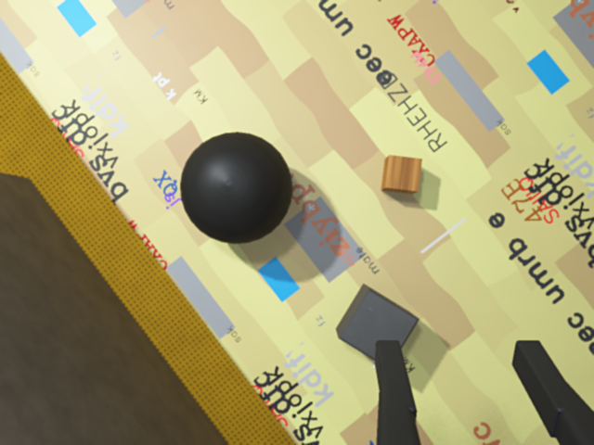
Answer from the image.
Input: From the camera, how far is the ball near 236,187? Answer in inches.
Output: 11
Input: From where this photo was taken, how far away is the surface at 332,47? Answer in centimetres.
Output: 35
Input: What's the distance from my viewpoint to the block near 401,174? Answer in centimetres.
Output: 32
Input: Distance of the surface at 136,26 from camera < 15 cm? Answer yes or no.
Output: No
